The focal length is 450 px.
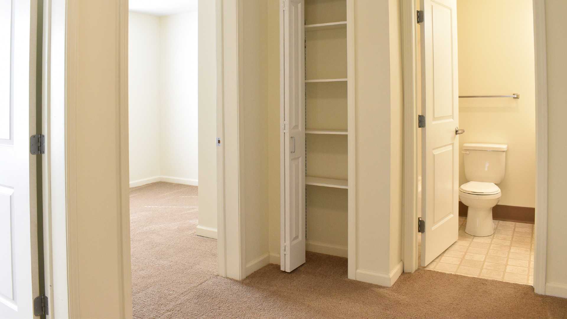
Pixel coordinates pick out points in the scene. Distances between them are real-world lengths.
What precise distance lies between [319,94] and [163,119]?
160 inches

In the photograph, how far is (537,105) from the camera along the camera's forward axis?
2736mm

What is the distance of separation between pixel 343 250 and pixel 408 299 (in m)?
0.87

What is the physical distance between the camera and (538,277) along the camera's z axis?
280 centimetres

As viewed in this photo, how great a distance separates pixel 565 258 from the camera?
273 cm

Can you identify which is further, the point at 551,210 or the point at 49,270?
the point at 551,210

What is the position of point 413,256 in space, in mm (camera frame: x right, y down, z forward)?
(928, 694, 3180)

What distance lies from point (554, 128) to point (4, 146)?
3.03 m

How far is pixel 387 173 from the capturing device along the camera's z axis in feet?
9.61

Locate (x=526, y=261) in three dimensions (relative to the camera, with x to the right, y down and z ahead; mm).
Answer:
(1863, 786, 3422)

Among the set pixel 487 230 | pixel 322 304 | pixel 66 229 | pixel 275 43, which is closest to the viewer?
pixel 66 229

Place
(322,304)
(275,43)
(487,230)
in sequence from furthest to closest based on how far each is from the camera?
(487,230) → (275,43) → (322,304)

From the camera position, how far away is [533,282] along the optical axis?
2957mm

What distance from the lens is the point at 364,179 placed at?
9.87 feet

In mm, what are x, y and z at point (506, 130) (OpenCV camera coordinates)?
(2263, -298, 4520)

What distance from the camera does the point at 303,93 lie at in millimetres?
3244

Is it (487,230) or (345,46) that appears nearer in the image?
(345,46)

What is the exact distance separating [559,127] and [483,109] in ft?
6.50

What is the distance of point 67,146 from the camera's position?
1863mm

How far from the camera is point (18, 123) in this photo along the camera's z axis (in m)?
2.00

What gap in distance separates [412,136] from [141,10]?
15.8ft

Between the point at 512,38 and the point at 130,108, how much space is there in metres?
4.86

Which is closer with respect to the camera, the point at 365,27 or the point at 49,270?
the point at 49,270
